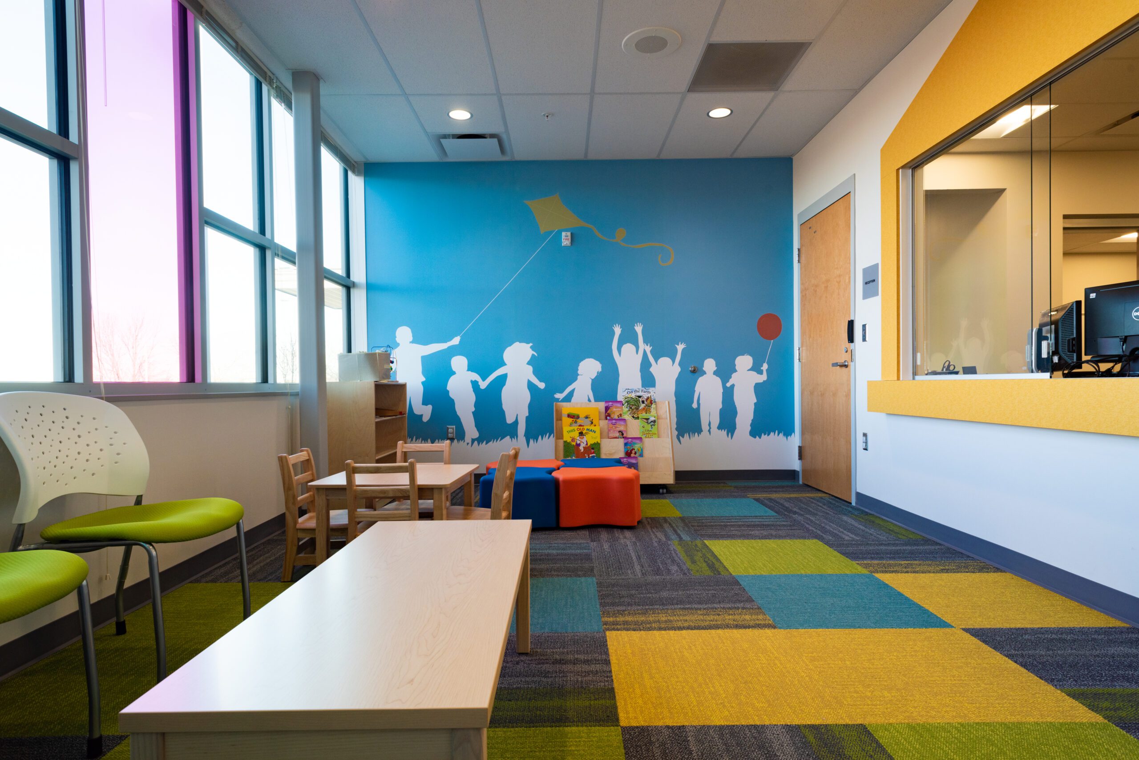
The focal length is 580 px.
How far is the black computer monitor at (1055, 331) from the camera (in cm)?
288.1
